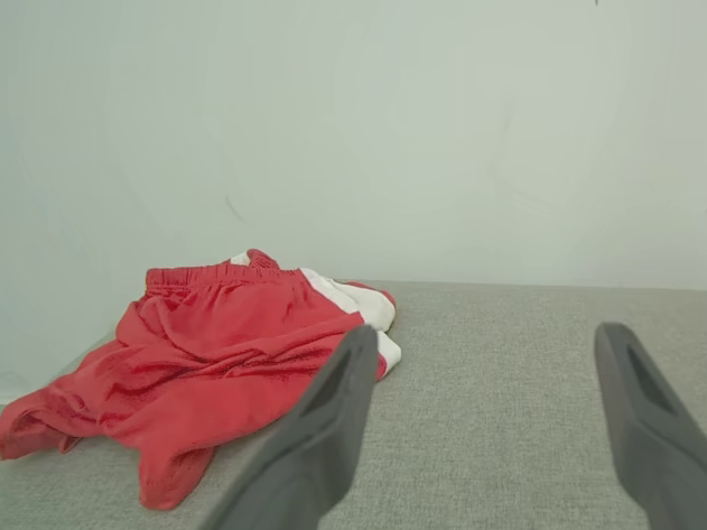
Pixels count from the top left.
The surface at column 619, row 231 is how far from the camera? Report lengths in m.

0.583 m

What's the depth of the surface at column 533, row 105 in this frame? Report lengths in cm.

56.8 cm

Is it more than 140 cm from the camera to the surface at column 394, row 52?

no

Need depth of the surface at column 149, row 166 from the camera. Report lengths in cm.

70.4 cm

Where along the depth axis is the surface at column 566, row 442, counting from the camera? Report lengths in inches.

10.3 in

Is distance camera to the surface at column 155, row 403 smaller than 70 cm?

yes

